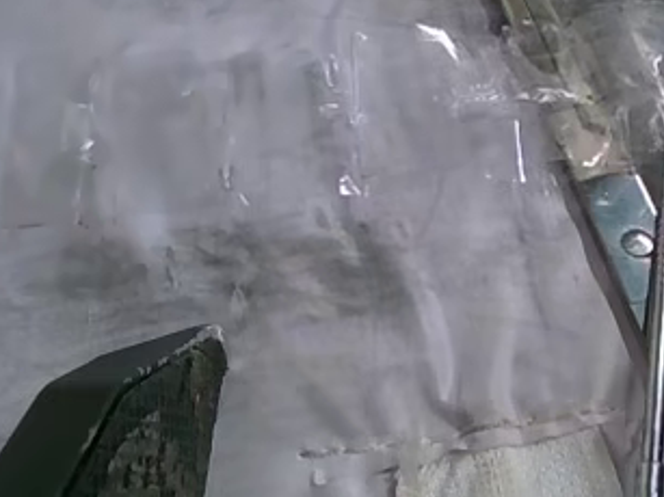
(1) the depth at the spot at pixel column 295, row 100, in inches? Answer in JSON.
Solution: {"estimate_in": 5.3}
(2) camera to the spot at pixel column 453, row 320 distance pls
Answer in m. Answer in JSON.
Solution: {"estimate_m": 0.105}
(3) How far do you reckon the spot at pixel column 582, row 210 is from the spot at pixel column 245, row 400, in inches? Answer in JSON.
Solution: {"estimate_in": 2.0}
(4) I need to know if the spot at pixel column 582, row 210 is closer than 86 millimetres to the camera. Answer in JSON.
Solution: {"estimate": false}
